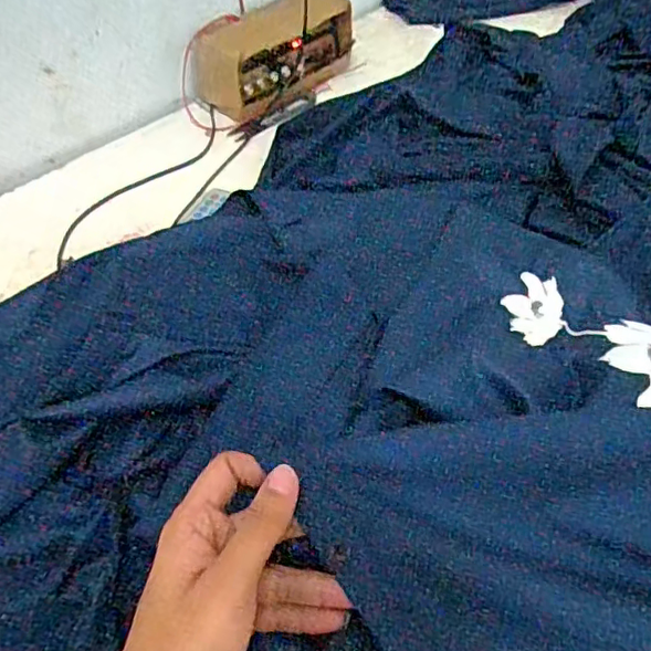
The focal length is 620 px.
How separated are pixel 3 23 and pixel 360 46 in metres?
0.398

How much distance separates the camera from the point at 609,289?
44.6 centimetres

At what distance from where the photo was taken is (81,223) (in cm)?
58.6

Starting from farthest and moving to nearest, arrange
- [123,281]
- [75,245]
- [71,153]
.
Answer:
[71,153], [75,245], [123,281]

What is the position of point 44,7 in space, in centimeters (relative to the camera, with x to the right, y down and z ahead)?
(-25.2, -28.6, 56.6)

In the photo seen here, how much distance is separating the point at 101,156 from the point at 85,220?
0.338ft

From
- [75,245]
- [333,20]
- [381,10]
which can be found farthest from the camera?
[381,10]

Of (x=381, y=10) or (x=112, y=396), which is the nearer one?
(x=112, y=396)

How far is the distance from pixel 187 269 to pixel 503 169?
0.289m

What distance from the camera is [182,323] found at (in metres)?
0.445

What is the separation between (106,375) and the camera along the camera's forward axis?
416 millimetres

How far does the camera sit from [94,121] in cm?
65.2

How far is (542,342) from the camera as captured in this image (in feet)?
1.359

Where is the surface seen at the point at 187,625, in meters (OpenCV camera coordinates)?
(-0.057, 0.124, 0.260)

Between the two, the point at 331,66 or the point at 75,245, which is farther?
the point at 331,66

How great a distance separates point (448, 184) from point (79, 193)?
0.351 meters

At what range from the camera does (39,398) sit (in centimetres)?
39.9

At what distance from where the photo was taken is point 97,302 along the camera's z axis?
17.22 inches

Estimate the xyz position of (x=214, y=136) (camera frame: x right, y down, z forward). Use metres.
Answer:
(-0.118, -0.201, 0.667)

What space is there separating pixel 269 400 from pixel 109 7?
43.7cm

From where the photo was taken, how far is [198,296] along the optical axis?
18.08 inches

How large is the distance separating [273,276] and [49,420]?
0.182m

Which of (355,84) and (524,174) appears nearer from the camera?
(524,174)
